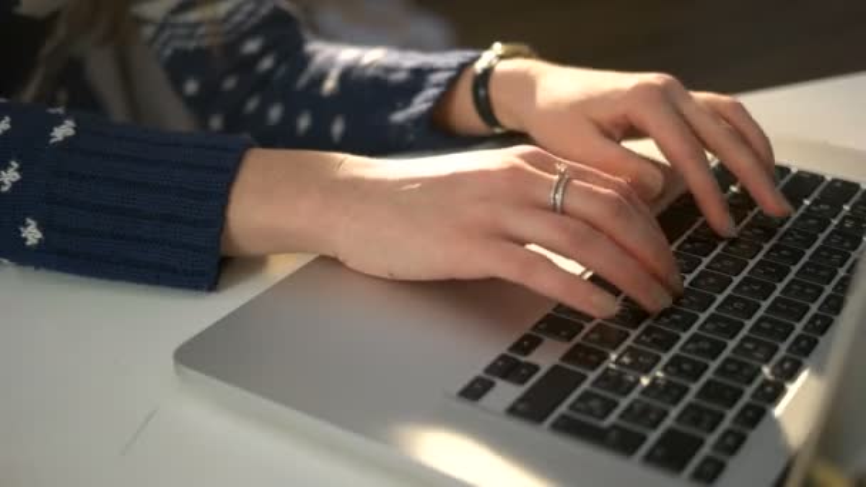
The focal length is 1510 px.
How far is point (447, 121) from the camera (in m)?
0.801
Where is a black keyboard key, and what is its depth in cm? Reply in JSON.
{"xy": [601, 435], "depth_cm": 53.1}
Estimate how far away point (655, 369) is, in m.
0.563
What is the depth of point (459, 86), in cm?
79.2
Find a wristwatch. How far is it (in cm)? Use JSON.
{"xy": [487, 73], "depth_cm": 78.6}
